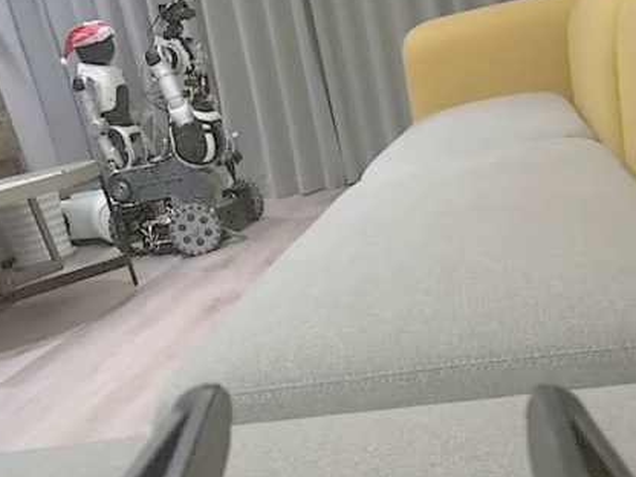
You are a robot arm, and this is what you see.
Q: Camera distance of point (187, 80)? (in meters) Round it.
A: Depth: 3.09 meters.
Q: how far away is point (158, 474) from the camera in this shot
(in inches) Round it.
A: I'd say 4 inches.
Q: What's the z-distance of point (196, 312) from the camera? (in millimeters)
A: Close to 2234 millimeters.
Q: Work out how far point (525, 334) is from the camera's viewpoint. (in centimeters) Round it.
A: Maybe 63 centimeters.
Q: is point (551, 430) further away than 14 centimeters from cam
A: no
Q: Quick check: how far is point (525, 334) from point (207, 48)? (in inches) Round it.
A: Straight line: 138 inches.
